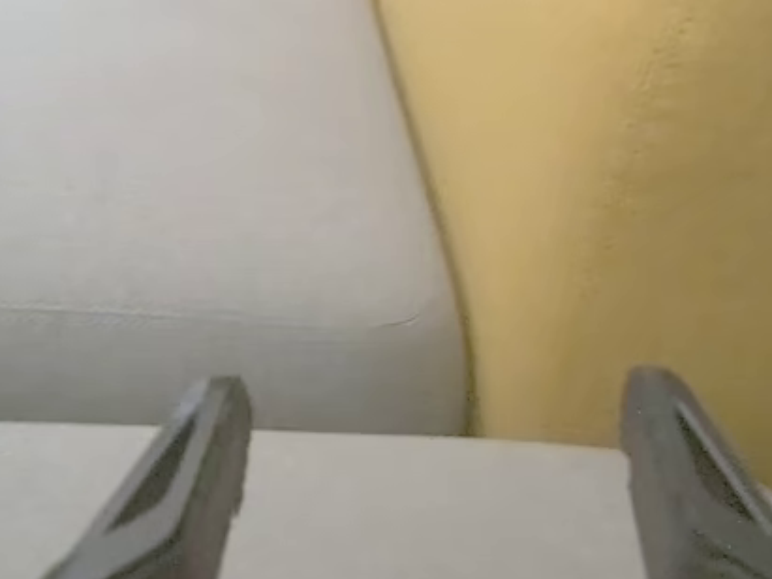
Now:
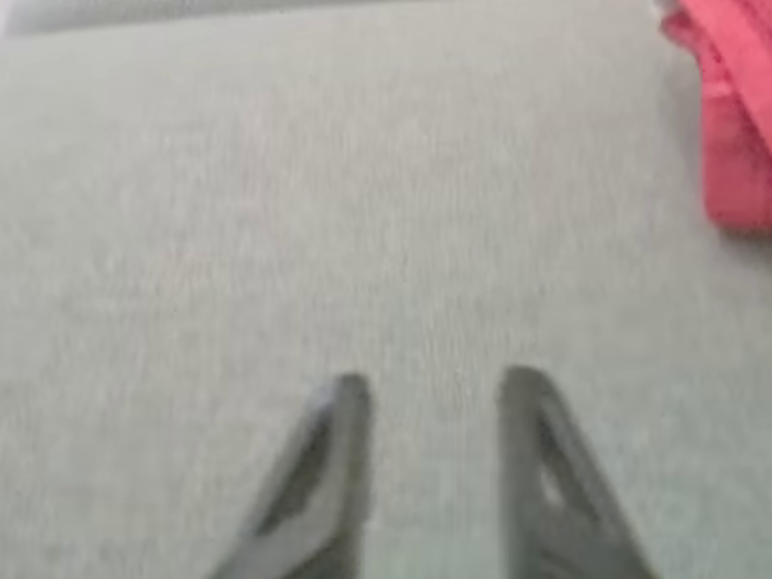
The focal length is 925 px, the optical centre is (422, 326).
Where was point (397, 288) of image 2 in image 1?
out of view
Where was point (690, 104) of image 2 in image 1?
out of view
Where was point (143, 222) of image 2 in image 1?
out of view
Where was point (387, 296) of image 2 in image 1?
out of view
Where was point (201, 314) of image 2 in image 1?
out of view
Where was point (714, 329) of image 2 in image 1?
out of view
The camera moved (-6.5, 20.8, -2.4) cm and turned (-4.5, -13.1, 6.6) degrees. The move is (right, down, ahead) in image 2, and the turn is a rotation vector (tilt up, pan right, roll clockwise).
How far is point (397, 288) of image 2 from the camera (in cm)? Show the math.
In image 1: out of view, so can't triangulate
Depth by eye ~ 24.2 cm
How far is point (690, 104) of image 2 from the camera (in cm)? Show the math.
In image 1: out of view, so can't triangulate
Depth by eye ~ 31.4 cm
